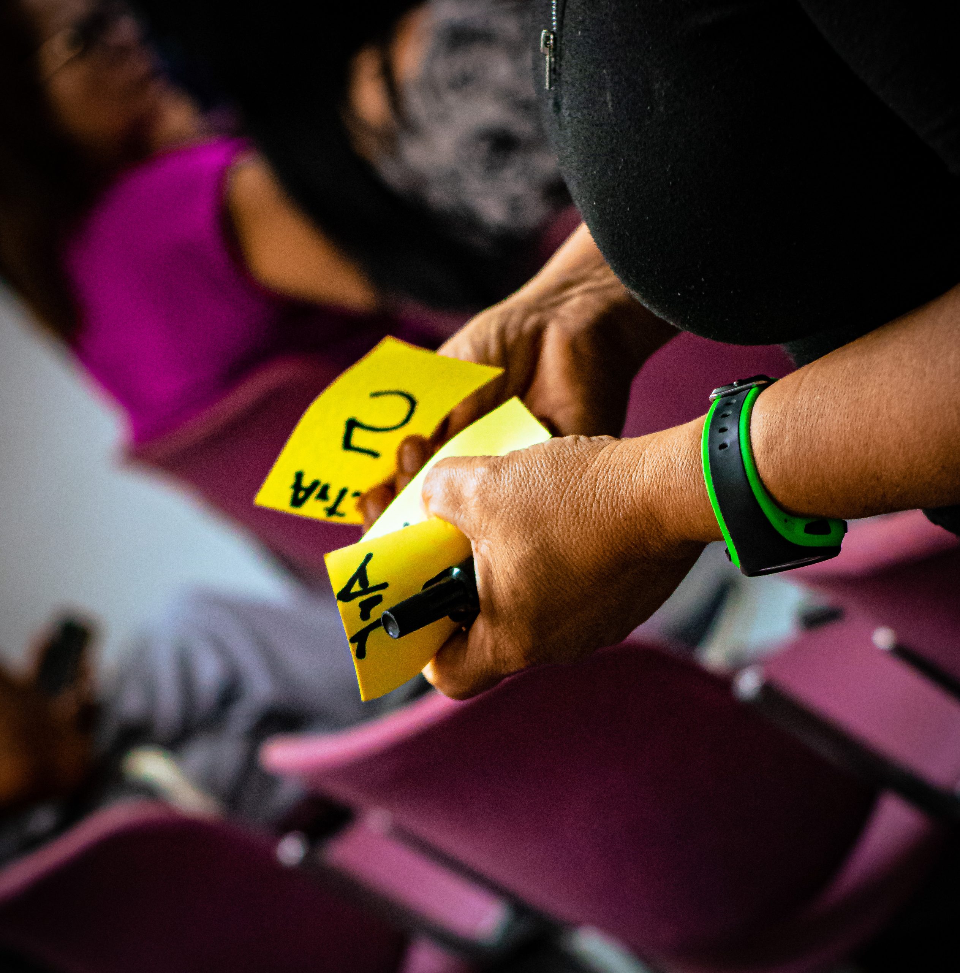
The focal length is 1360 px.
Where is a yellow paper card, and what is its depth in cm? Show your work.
Position in the image: (413, 560)
Edge pixels: (361, 697), (513, 399)
Span in the image = √((513 - 361)² + (697 - 399)²) = 335 px
Actual span ≈ 13.5 cm
Depth = focal length × actual span / span in the image = 1360 × 13.5 / 335 = 54.8 cm
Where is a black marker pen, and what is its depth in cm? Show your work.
Position in the image: (437, 602)
Edge pixels: (384, 629), (476, 581)
Span in the image = √((476 - 384)² + (629 - 581)²) = 104 px
Actual span ≈ 4.2 cm
Depth = focal length × actual span / span in the image = 1360 × 4.2 / 104 = 54.9 cm
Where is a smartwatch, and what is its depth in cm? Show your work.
Position in the image: (749, 495)
Edge pixels: (712, 394), (788, 569)
Span in the image = √((788 - 712)² + (569 - 394)²) = 191 px
Actual span ≈ 7.0 cm
Depth = focal length × actual span / span in the image = 1360 × 7.0 / 191 = 49.8 cm
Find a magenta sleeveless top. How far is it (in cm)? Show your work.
Position in the image: (193, 296)
Edge pixels: (71, 243), (433, 346)
Span in the image = √((433 - 71)² + (346 - 243)²) = 376 px
Actual span ≈ 32.4 cm
Depth = focal length × actual span / span in the image = 1360 × 32.4 / 376 = 117.2 cm
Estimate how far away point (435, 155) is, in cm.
80.6
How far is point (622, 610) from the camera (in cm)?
56.6
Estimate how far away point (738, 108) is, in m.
0.47
